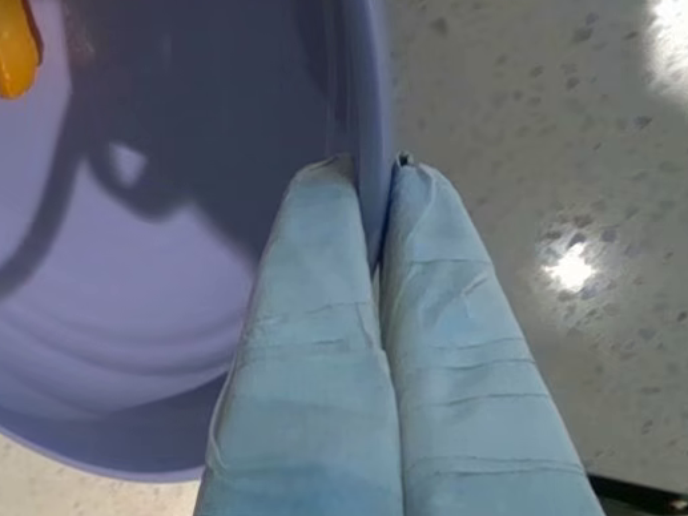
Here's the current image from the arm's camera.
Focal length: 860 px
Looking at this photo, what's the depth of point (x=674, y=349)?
22.2 cm
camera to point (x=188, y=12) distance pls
15.6 cm
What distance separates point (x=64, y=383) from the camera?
20.2 cm
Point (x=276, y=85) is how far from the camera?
15.2 cm
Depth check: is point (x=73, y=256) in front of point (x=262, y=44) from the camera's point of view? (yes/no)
no
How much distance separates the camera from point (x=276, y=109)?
15.4 cm
